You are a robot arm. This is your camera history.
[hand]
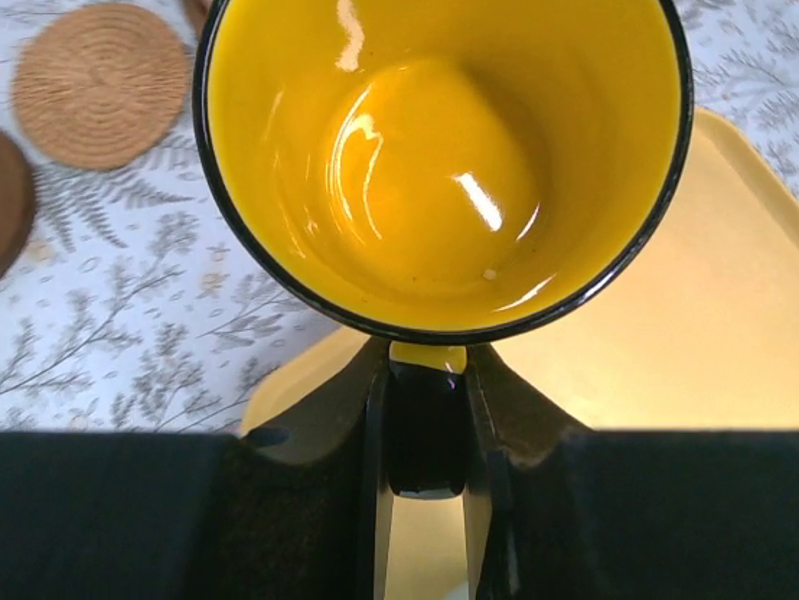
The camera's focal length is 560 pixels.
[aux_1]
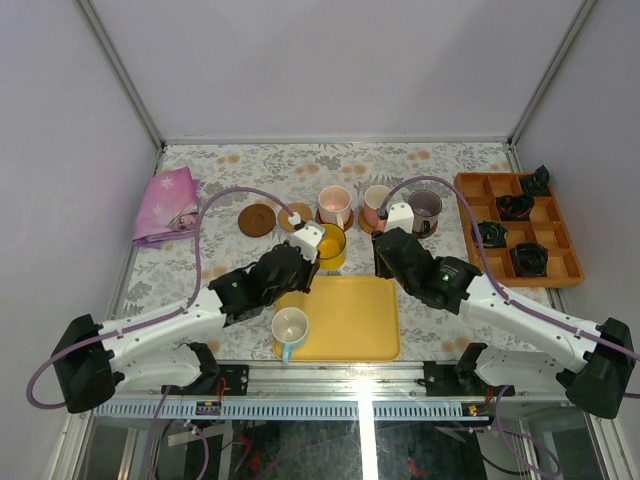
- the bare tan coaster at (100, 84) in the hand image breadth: 97 mm.
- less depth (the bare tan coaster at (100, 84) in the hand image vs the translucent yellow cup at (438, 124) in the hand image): The translucent yellow cup.
